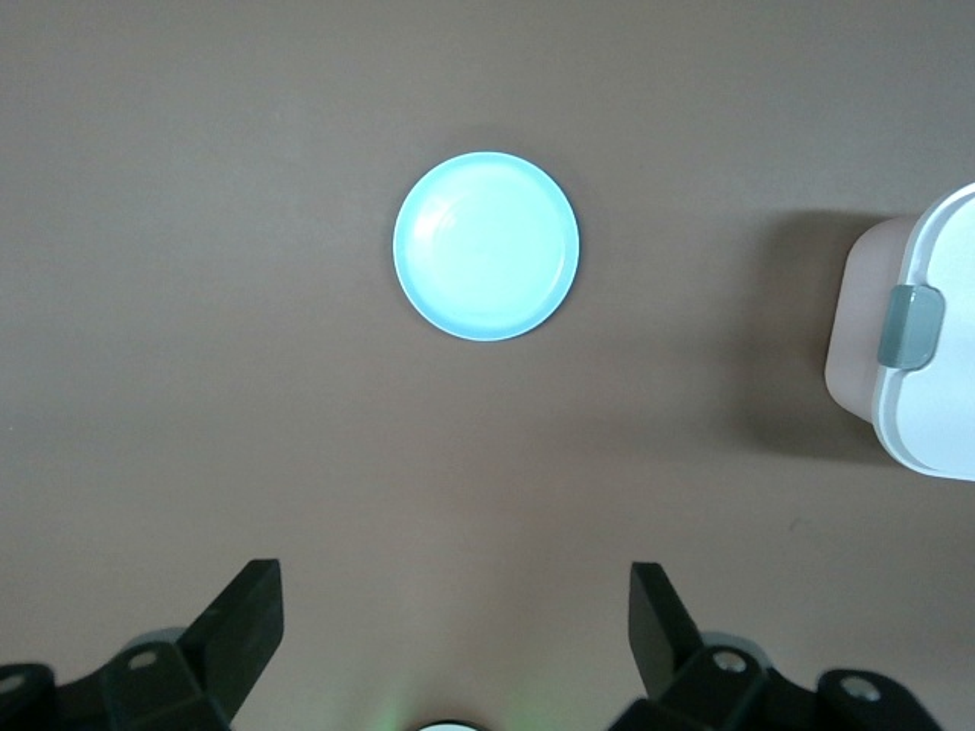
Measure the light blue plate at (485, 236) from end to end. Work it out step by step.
True size ≈ 18.4 cm
Opposite edges: (485, 153), (485, 340)
Size in pixels = 340 - 153 = 187 px
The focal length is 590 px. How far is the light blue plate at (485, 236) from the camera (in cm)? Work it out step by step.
Depth = focal length * true size / size in pixels = 590 * 18.4 / 187 = 58.1 cm
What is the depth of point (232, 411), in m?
0.646
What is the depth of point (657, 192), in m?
0.591
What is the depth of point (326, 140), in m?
0.591
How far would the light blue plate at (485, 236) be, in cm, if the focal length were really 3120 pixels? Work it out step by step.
Depth = focal length * true size / size in pixels = 3120 * 18.4 / 187 = 307.0 cm
